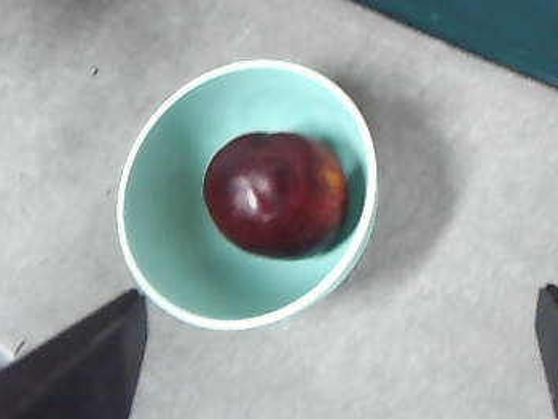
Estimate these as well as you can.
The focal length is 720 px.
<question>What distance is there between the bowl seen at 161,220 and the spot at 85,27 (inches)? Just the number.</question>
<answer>6</answer>
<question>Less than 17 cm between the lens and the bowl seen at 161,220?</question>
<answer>No.</answer>
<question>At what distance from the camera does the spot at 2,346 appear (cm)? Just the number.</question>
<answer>40</answer>
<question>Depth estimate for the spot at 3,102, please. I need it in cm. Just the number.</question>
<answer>45</answer>
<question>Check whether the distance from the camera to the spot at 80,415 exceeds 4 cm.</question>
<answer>Yes.</answer>
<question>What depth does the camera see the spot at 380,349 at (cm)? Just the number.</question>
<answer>33</answer>
